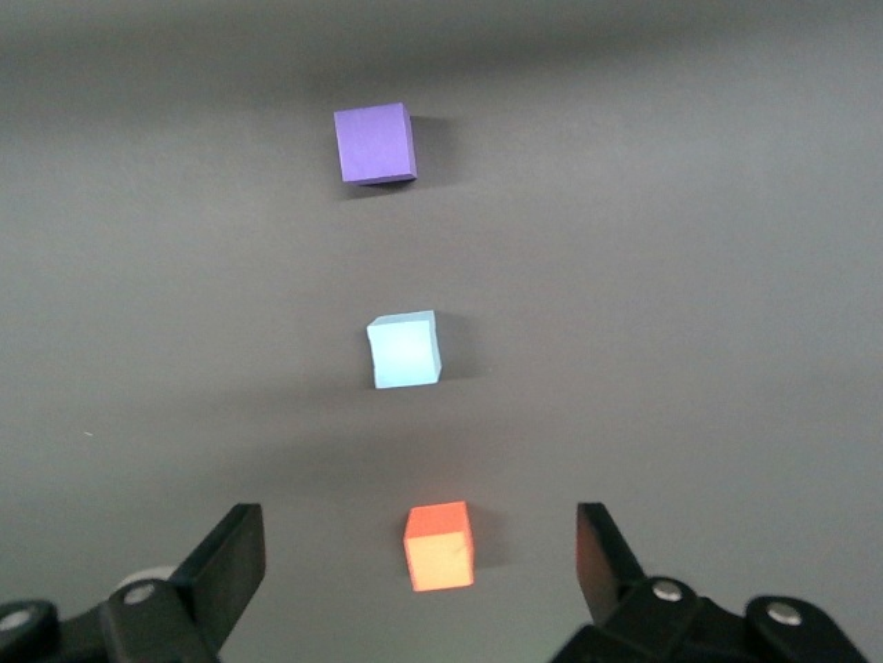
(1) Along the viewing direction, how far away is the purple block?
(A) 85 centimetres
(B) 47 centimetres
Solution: (B)
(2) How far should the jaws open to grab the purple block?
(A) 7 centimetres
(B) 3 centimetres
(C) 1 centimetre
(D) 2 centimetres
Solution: (A)
